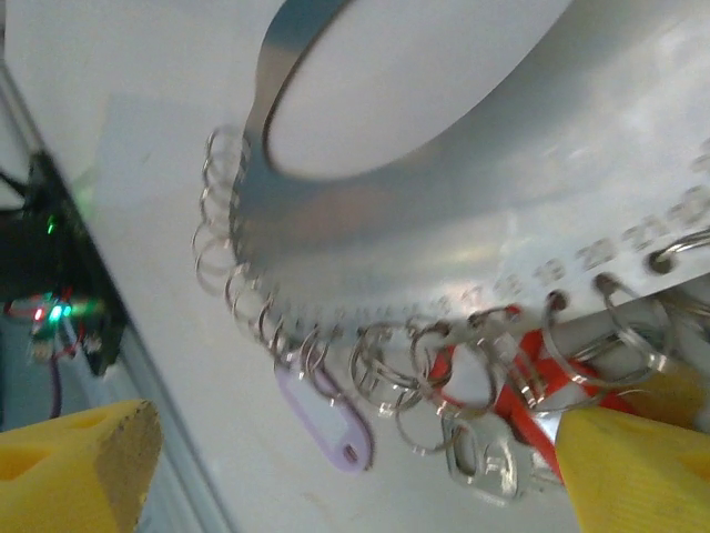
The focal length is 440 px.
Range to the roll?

Not in the image.

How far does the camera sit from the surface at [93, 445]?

72mm.

